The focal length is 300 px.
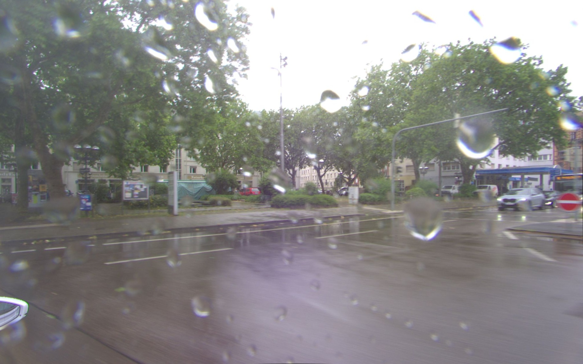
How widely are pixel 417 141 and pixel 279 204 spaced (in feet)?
79.4

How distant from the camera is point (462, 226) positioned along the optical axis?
40.9 feet

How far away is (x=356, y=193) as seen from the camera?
26.8m

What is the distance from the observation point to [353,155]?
193ft

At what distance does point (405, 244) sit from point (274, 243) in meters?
21.3

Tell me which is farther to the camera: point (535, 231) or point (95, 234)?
point (95, 234)

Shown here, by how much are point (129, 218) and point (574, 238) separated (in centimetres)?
1833

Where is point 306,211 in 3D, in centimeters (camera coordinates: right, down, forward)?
(101, 155, 2029)

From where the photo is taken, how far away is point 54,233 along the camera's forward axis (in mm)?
10738

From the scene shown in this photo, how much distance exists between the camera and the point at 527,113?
3656 cm

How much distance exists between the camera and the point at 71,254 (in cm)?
759

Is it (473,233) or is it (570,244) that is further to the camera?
(473,233)

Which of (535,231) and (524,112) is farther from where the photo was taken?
(524,112)

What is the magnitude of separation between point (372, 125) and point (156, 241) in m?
41.7

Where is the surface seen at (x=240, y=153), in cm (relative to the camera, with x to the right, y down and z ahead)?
(-821, -513, 4714)

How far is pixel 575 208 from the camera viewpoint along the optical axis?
967 cm

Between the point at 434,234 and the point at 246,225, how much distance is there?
317 inches

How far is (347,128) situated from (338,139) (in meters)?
12.4

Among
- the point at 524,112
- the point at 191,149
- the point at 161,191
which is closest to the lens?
the point at 191,149

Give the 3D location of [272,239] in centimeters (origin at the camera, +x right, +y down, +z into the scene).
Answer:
(-187, 493, 2926)

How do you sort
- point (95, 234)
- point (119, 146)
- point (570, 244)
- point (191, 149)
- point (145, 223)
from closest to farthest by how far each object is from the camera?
1. point (570, 244)
2. point (95, 234)
3. point (145, 223)
4. point (191, 149)
5. point (119, 146)

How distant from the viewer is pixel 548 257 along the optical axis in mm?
6766

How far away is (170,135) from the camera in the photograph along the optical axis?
46.9m
